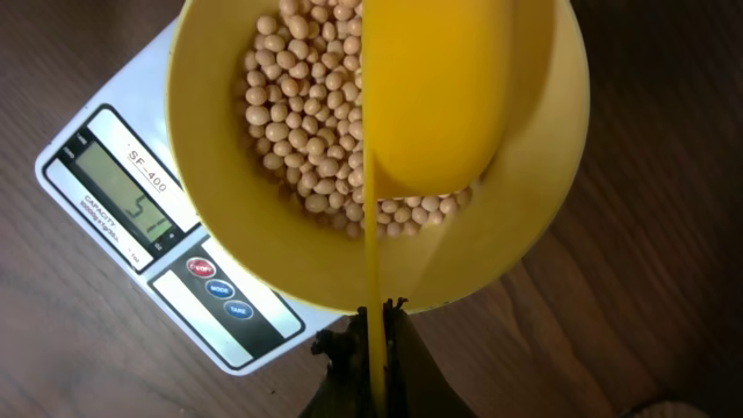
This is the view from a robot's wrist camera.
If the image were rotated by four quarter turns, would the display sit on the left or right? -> left
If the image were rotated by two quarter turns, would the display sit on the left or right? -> right
